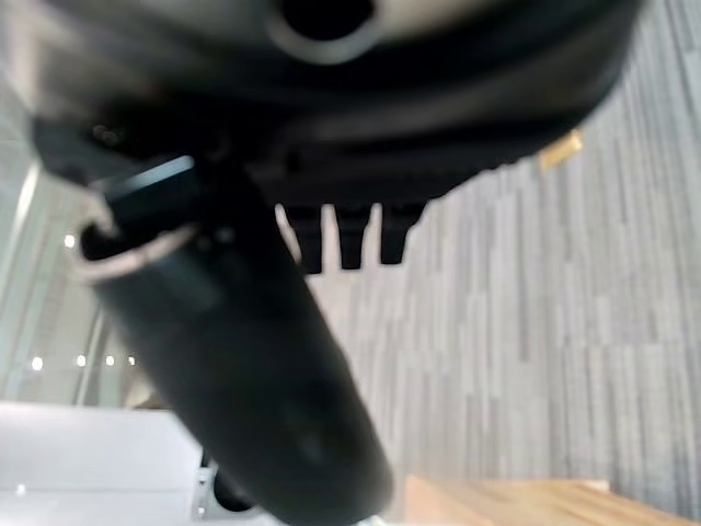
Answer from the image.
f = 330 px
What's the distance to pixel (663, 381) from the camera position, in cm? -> About 55.6 cm from the camera.
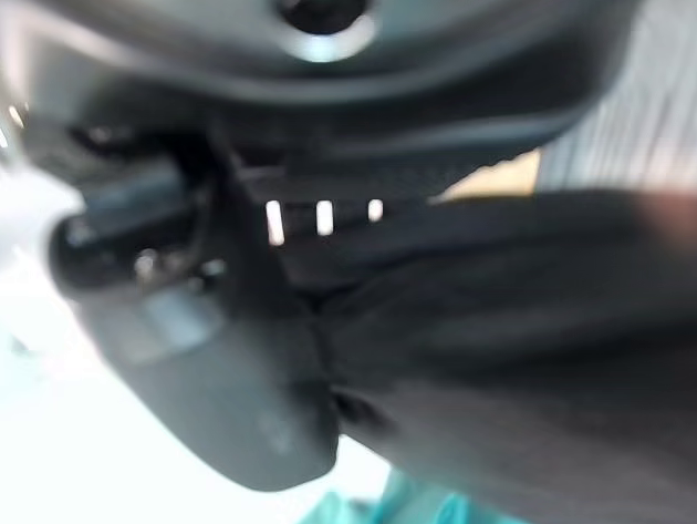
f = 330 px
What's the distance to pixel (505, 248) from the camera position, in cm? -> About 14.0 cm from the camera.
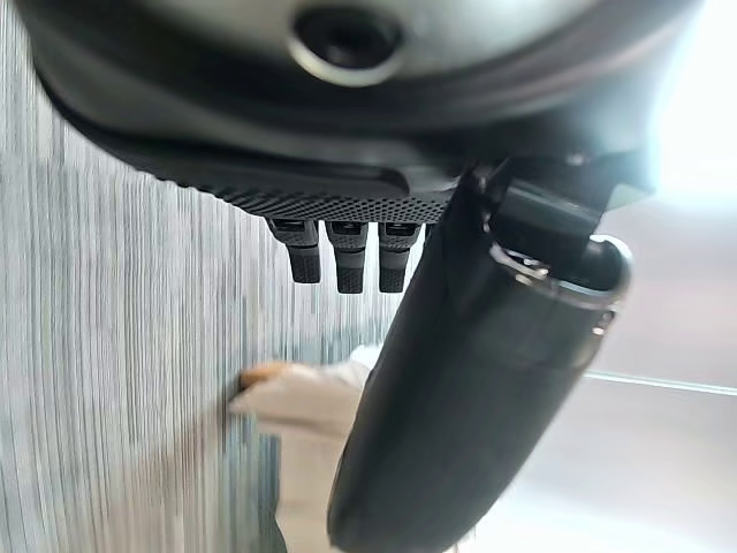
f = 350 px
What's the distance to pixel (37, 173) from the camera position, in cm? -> About 52.3 cm from the camera.
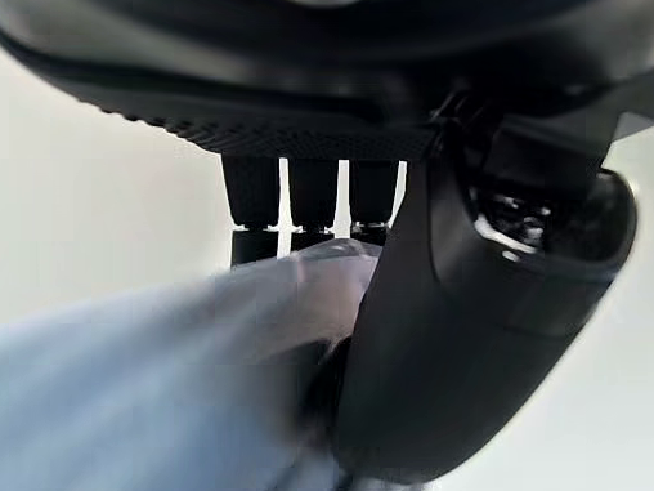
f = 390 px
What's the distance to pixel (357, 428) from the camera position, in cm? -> About 9.7 cm from the camera.
